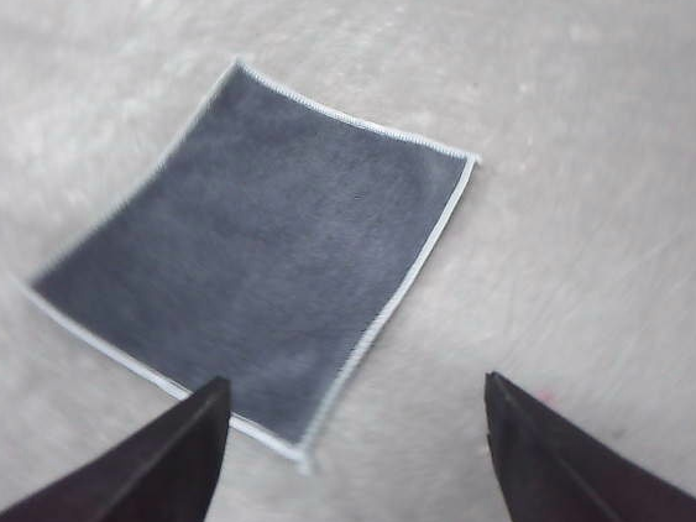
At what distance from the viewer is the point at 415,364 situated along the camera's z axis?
32.1 cm

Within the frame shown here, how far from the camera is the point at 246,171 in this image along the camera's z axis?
43.5 centimetres

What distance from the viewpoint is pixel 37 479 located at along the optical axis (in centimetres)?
31.0

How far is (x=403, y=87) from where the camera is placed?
474mm

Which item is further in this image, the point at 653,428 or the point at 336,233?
the point at 336,233

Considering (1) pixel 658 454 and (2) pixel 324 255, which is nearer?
(1) pixel 658 454

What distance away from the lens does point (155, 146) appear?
0.466m

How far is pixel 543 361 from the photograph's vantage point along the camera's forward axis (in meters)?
0.313

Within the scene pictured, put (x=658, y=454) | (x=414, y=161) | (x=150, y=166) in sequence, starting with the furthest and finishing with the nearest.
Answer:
(x=150, y=166)
(x=414, y=161)
(x=658, y=454)

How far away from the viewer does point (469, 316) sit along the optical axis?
335 mm

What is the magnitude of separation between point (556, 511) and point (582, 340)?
0.250 meters

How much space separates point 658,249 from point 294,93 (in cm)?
30.9

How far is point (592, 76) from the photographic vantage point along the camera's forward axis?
45.1cm

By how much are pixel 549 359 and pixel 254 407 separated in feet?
0.553

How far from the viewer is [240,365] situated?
334 millimetres

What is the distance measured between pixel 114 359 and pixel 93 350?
0.70 inches

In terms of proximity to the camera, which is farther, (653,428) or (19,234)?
(19,234)

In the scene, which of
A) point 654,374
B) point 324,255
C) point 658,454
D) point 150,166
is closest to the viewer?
point 658,454

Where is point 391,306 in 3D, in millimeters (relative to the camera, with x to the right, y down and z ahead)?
(27, 28, 345)

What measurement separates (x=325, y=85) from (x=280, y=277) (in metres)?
0.203

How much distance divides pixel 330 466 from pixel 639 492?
0.234 m

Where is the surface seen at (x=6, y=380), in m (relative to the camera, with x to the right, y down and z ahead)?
(-0.210, 0.074, 0.350)

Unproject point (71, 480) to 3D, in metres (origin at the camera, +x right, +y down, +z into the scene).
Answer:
(-0.040, 0.032, 0.082)
